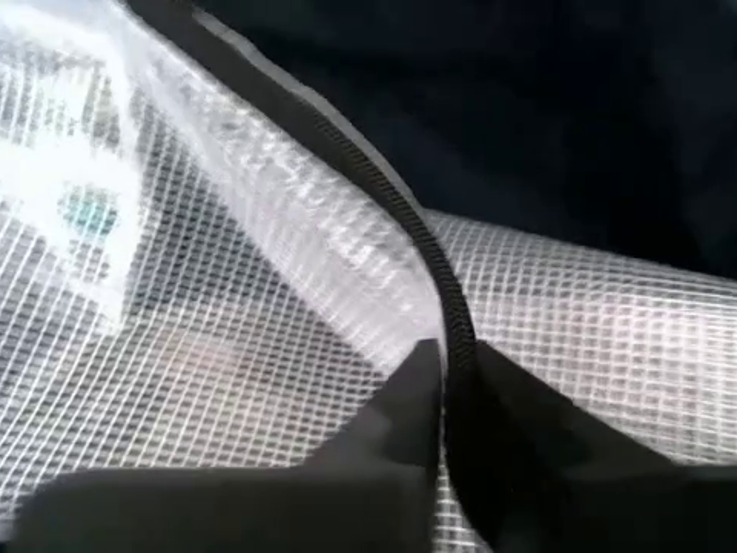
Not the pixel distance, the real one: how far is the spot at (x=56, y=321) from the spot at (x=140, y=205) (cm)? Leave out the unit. 4.3
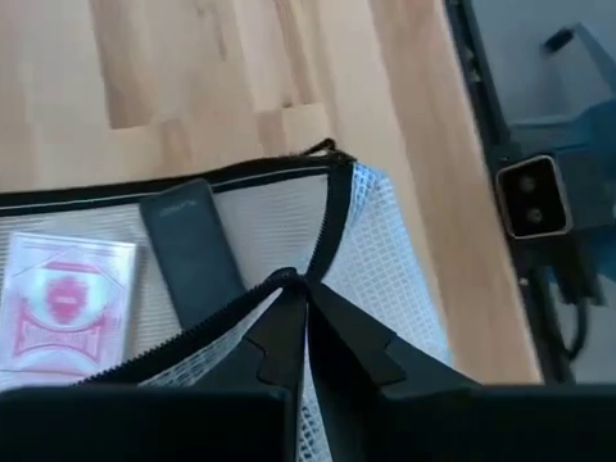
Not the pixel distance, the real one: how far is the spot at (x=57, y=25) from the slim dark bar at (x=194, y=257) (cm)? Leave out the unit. 17.0
